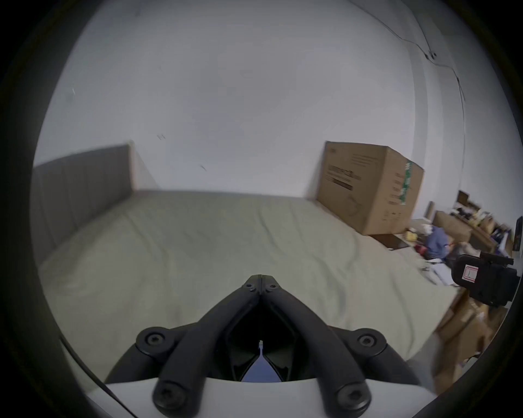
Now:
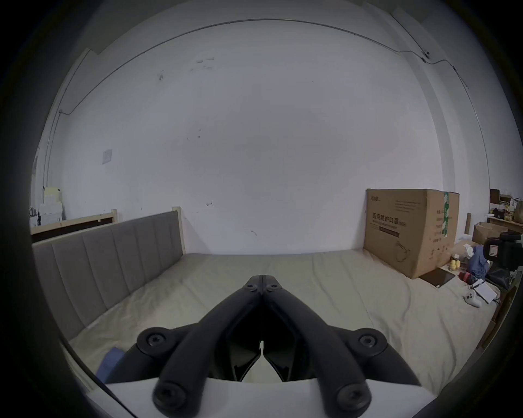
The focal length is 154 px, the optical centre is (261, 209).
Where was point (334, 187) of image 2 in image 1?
[292, 132]
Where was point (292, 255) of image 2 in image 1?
[241, 195]
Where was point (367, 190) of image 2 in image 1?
[326, 142]
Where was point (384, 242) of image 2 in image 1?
[336, 194]
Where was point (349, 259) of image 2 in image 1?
[297, 205]
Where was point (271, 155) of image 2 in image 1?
[231, 92]
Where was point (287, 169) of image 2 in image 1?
[245, 107]
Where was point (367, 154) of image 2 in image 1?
[333, 108]
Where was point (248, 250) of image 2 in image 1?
[196, 186]
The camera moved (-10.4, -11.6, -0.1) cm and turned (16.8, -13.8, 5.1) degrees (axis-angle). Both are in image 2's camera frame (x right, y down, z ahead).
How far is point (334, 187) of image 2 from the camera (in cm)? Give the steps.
Same point in image 1: (292, 132)
Lens distortion: too large to triangulate
Estimated depth ~ 107.8 cm
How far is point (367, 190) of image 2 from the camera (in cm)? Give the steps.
Same point in image 1: (326, 142)
Lens distortion: too large to triangulate
Estimated depth ~ 106.1 cm
